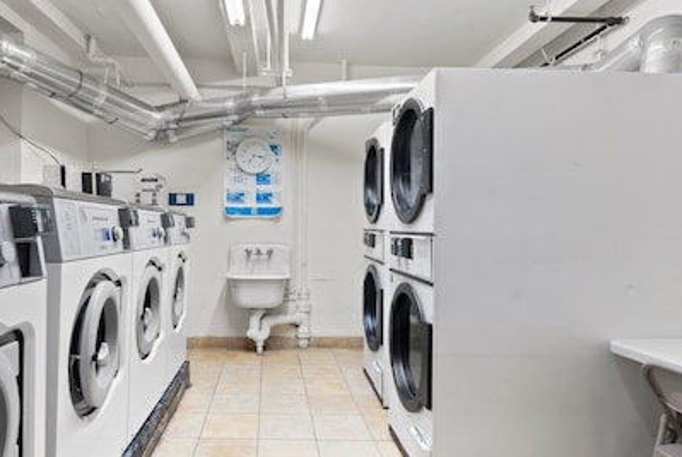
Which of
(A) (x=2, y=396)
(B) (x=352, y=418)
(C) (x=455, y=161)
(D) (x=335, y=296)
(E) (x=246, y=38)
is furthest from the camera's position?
(D) (x=335, y=296)

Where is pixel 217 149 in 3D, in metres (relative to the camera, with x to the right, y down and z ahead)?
(-1.10, -0.69, 3.72)

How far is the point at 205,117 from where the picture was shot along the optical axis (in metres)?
3.31

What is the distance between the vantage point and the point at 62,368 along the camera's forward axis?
3.59 feet

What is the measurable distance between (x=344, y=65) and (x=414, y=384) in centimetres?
272

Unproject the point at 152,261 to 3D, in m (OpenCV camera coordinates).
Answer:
(-0.92, 0.16, 2.02)

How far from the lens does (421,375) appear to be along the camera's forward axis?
1817mm

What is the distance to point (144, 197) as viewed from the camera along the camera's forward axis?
11.2 ft

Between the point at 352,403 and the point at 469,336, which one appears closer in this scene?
the point at 469,336

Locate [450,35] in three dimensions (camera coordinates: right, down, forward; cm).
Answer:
(78, -143, 330)

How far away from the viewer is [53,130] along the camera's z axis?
300 centimetres

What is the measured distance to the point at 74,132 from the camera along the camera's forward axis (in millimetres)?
3304

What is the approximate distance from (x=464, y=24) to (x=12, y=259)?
3139mm

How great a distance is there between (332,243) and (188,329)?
147 cm

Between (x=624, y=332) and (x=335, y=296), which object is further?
(x=335, y=296)

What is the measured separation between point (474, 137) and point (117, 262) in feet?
4.65

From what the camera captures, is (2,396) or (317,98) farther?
(317,98)

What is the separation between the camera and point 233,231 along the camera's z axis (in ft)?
12.3

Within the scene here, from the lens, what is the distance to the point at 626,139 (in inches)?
71.7

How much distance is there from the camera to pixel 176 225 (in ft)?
8.39

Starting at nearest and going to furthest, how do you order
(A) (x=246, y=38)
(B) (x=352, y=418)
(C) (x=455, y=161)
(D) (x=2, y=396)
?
(D) (x=2, y=396) → (C) (x=455, y=161) → (B) (x=352, y=418) → (A) (x=246, y=38)

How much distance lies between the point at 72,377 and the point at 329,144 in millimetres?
2971

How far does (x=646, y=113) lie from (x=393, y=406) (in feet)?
5.54
